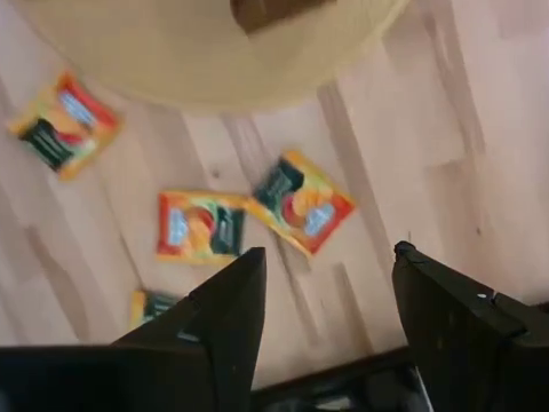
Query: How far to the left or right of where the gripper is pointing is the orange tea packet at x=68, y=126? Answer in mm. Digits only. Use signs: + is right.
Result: -207
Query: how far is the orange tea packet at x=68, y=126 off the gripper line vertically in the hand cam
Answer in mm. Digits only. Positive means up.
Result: 6
